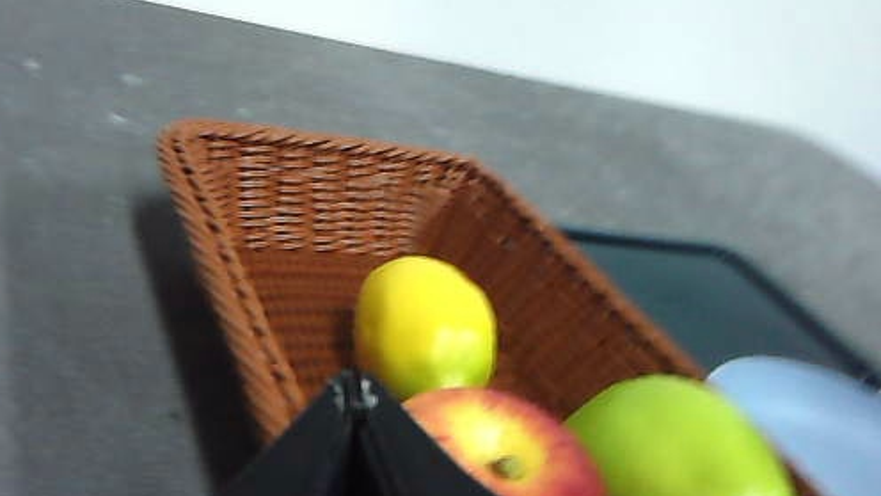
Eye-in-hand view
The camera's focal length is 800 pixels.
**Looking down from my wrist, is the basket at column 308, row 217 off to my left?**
yes

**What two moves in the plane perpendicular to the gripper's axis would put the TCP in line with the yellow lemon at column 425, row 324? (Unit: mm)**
26 to the right and 63 down

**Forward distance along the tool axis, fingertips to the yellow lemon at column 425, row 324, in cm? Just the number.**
15.4

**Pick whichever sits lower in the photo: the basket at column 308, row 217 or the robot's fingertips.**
the robot's fingertips

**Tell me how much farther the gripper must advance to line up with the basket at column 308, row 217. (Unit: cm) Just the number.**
28.2

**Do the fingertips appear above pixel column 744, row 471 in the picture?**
yes

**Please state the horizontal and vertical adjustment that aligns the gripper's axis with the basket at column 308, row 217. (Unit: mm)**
24 to the left and 65 down

